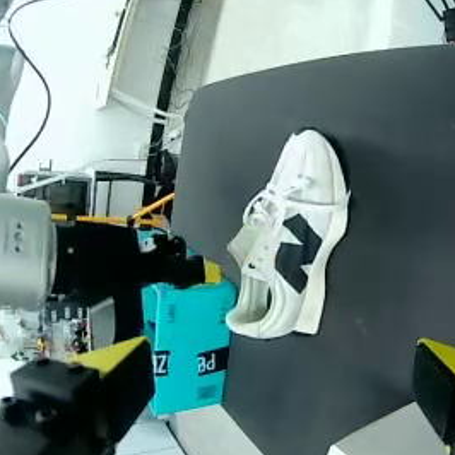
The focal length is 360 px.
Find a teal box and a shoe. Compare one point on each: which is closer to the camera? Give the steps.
Teal box: pixel (185, 320), depth ~ 61.2 cm
Shoe: pixel (295, 219), depth ~ 46.1 cm
Comparison: 46.1 < 61.2
Closer to the camera: shoe
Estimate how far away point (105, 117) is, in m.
2.929
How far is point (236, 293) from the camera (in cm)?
67.2
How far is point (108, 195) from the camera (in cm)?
309.2
